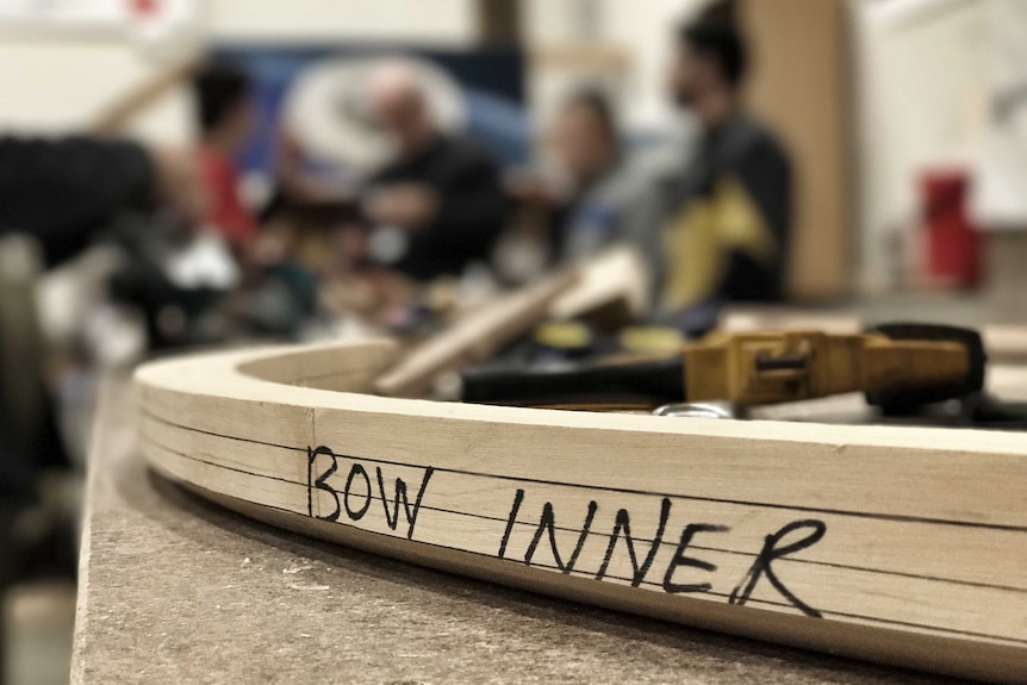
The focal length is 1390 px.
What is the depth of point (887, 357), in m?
1.621
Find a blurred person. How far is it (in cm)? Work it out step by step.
Location: (428, 187)
Opposite edges: (394, 63), (452, 273)
Size in the image = sqrt((452 - 394)^2 + (273 - 63)^2) = 218 px
True size: about 74.3 cm
Distance = focal length * true size / size in the image = 1390 * 74.3 / 218 = 473.7 cm
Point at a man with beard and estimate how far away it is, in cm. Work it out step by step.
Location: (717, 185)
Opposite edges: (715, 301), (720, 6)
Size in the image = sqrt((720 - 715)^2 + (301 - 6)^2) = 295 px
True size: about 72.9 cm
Distance = focal length * true size / size in the image = 1390 * 72.9 / 295 = 343.5 cm
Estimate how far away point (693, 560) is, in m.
1.411
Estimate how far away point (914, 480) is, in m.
1.377
